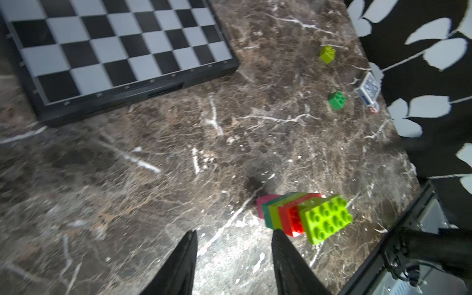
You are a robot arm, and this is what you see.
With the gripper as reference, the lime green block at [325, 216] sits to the right.
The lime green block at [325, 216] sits 178 mm from the camera.
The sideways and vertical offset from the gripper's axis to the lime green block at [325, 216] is 101 mm to the right and 59 mm down.
